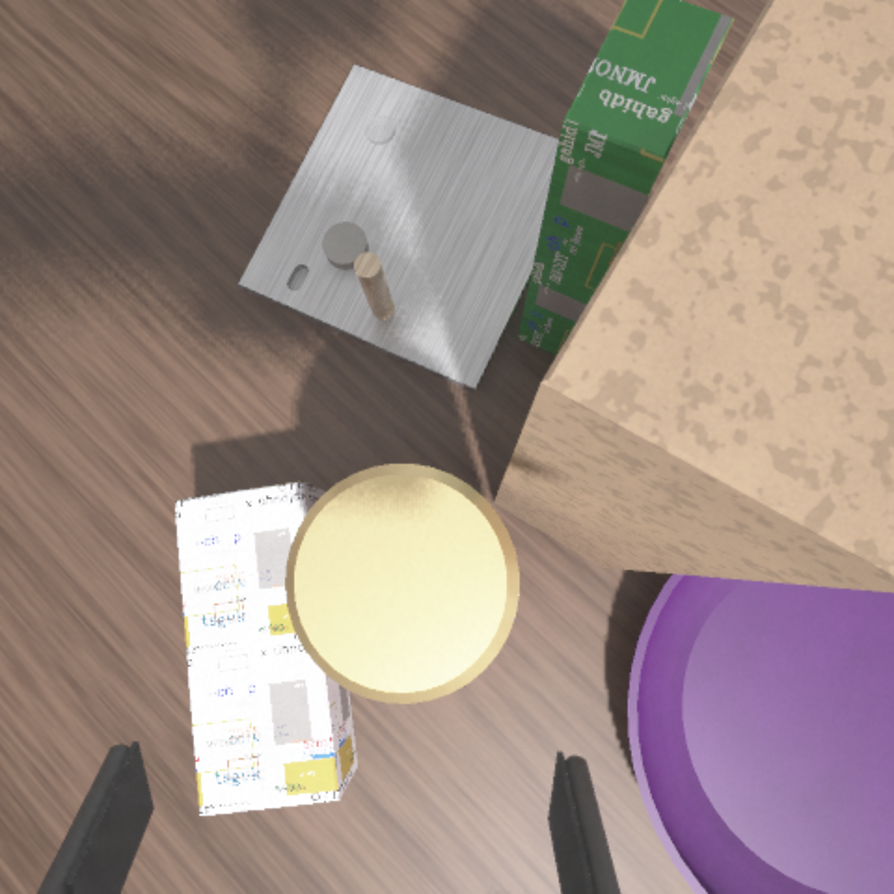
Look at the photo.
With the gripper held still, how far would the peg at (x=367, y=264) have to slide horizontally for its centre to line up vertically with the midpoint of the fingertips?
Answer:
0.15 m
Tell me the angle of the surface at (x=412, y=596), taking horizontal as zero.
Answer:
0°
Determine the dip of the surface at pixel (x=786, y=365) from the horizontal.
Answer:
0°
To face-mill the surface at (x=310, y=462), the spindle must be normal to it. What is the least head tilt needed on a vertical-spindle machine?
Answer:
0°
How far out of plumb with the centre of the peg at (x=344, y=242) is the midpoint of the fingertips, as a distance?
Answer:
0.19 m
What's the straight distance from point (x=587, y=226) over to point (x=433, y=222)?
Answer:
0.14 m
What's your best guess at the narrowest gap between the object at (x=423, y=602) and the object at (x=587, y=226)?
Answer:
0.08 m
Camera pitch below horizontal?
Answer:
81°
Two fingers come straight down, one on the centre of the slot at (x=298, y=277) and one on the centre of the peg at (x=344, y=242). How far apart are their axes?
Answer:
0.03 m
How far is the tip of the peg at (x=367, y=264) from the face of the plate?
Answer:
0.05 m
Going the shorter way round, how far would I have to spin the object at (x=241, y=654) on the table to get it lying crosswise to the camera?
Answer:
81°
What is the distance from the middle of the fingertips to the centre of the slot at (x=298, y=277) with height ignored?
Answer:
0.18 m
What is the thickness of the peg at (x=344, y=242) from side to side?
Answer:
0.02 m
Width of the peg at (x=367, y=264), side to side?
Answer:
0.01 m
